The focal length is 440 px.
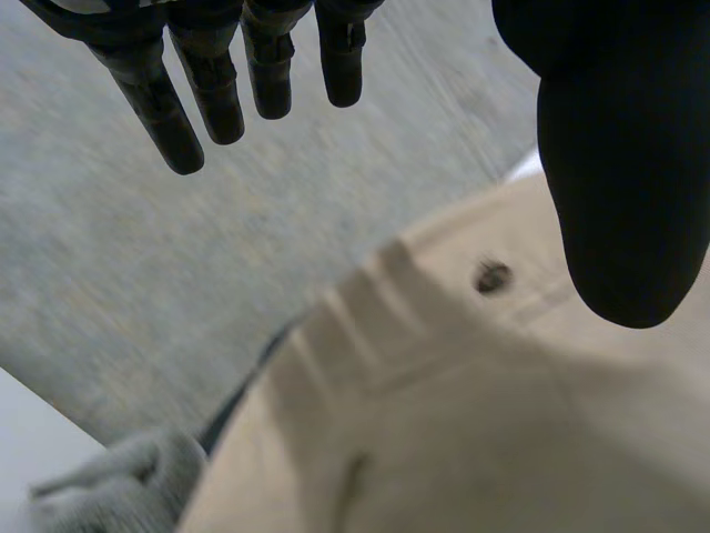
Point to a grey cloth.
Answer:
(110, 488)

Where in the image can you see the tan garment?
(466, 422)

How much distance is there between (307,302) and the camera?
538 millimetres
